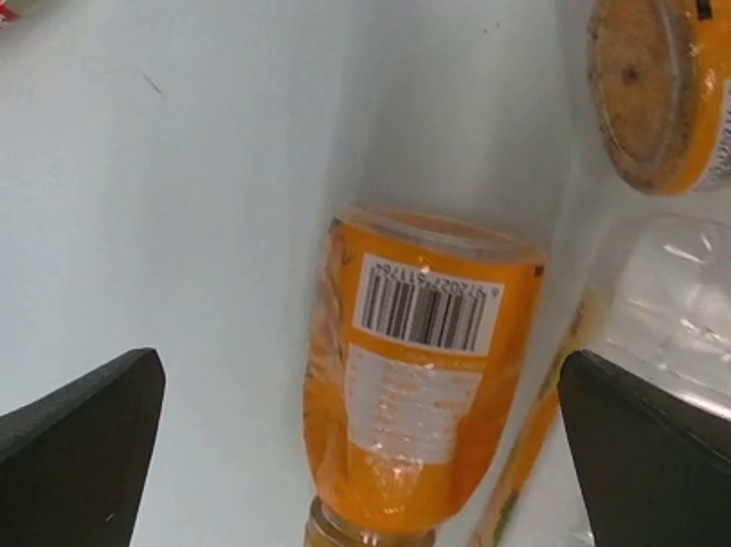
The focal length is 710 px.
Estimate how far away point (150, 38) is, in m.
0.251
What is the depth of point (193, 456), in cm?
26.1
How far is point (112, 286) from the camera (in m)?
0.263
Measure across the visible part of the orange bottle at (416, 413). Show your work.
Real span ≈ 5.9 cm
Edge pixels: (306, 391), (501, 431)
Span in the image = √((501 - 306)² + (431 - 391)²) = 199 px
